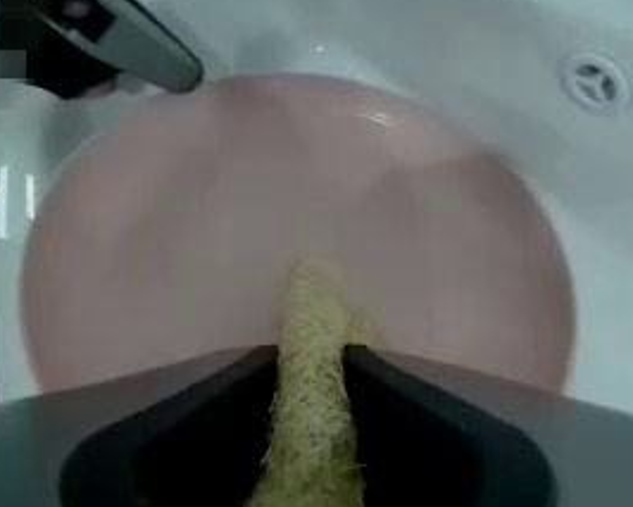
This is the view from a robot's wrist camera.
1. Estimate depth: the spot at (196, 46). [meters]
About 0.250m
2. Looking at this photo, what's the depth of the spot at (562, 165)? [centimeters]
About 15.4cm
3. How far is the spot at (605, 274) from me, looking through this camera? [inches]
About 6.3in
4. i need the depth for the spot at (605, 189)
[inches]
About 5.5in
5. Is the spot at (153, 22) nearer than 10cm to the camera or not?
No
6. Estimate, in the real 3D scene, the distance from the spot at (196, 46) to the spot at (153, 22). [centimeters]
About 8.2cm
